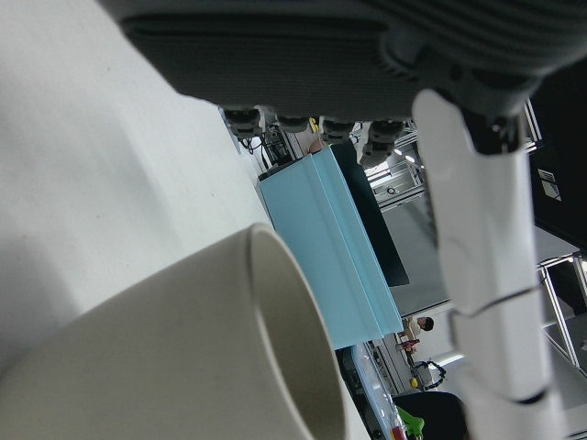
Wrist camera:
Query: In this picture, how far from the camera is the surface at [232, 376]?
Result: Around 4.0 in.
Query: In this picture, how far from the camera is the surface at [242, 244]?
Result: Around 4.8 in.
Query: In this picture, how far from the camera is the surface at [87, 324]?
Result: Around 5.2 in.
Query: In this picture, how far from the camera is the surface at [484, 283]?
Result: Around 3.1 in.
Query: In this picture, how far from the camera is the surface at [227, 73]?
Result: Around 3.3 in.
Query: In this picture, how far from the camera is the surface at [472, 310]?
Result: Around 3.3 in.
